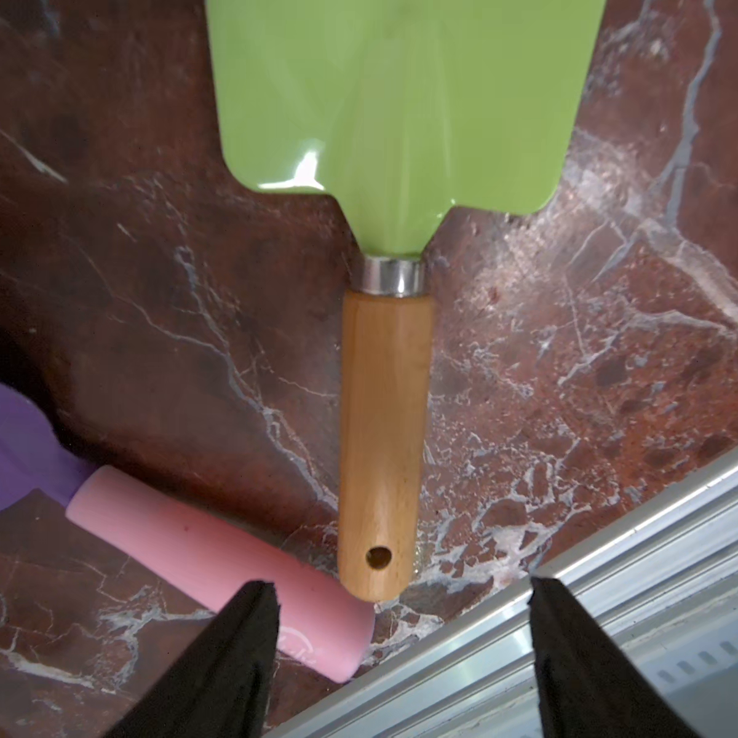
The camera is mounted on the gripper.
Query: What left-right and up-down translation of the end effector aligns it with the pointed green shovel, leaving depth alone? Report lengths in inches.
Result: right 0.0 and up 3.7
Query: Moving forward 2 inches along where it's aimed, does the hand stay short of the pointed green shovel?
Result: Nope.
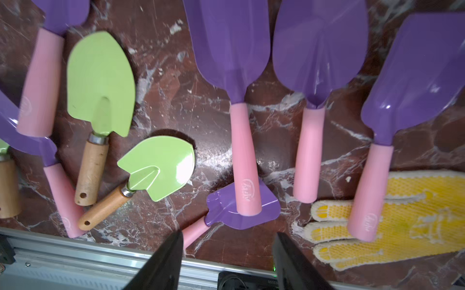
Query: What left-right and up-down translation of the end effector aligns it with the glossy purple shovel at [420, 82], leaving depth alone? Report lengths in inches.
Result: right 6.5 and up 2.8
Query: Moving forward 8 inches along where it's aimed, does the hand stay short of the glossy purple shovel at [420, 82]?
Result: Nope.
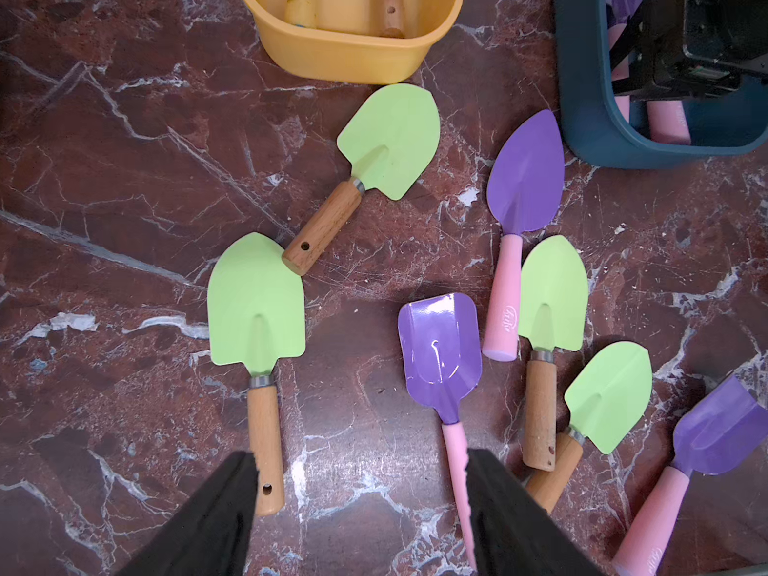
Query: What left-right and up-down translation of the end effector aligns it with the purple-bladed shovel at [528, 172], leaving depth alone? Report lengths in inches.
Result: right 6.2 and up 1.4
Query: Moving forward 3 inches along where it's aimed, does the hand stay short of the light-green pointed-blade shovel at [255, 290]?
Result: Yep.
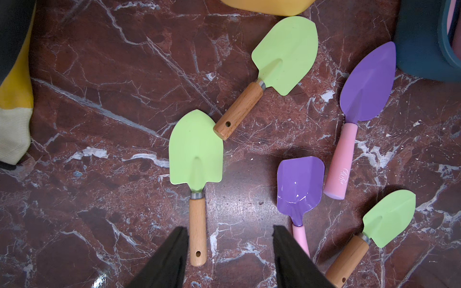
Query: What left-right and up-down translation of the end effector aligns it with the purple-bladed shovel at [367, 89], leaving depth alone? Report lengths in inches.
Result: right 7.9 and up 1.9
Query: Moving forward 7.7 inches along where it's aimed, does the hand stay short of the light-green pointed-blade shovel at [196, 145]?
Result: Nope.
